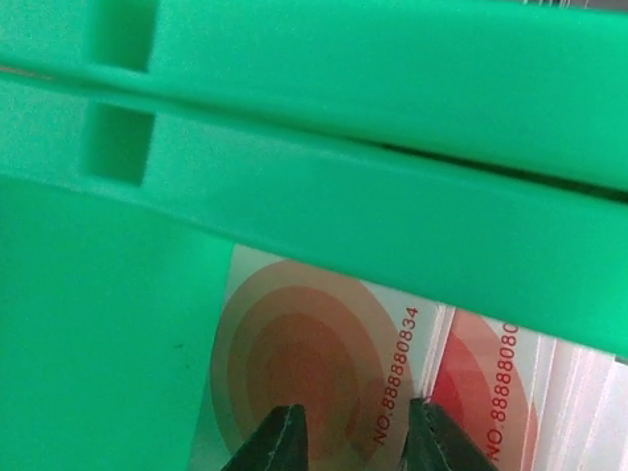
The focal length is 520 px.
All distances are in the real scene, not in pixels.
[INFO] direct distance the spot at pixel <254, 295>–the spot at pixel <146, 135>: 6.5 cm
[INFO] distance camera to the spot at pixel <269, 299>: 10.5 cm
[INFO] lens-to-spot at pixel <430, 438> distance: 7.6 cm
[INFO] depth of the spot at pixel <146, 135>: 4.4 cm
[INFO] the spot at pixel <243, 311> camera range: 10.7 cm
